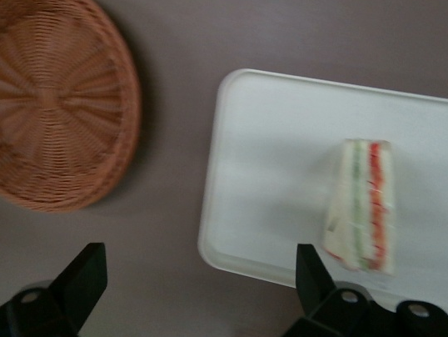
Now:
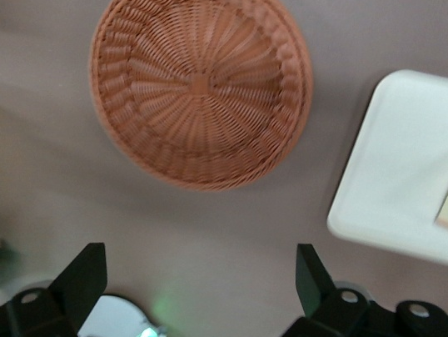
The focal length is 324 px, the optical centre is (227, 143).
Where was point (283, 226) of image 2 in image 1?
[157, 259]
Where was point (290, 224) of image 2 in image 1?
[164, 256]
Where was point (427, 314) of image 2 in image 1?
on the gripper
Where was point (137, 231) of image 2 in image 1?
[12, 269]
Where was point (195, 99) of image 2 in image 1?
[47, 114]
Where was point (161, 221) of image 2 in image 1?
[34, 256]
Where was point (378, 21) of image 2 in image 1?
[213, 20]
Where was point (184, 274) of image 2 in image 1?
hidden
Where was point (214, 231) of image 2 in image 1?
hidden
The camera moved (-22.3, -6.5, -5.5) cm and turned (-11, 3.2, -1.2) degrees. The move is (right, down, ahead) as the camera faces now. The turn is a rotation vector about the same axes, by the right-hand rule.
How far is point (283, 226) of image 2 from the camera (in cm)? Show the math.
Same point in image 1: (157, 259)
Lens distortion: small
Without the rotation = (157, 259) rotated by (11, -3.2, 1.2) degrees = (140, 192)
Parallax in x = 140 − 283 = -143 px
Pixels from centre = 140 − 227 = -87 px
Depth = (focal length × move right − pixels from centre × move ahead) ÷ parallax = (324 × (-22.3) − (-87) × (-5.5)) ÷ (-143) = (-7225.2 − 478.5) ÷ (-143) = -7703.7 ÷ (-143) = 53.9 cm
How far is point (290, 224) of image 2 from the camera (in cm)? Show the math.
Same point in image 1: (164, 256)
Lens distortion: small
Without the rotation = (164, 256) rotated by (11, -3.2, 1.2) degrees = (147, 189)
Parallax in x = 147 − 290 = -143 px
Pixels from centre = 147 − 227 = -80 px
Depth = (focal length × move right − pixels from centre × move ahead) ÷ parallax = (324 × (-22.3) − (-80) × (-5.5)) ÷ (-143) = (-7225.2 − 440) ÷ (-143) = -7665.2 ÷ (-143) = 53.6 cm
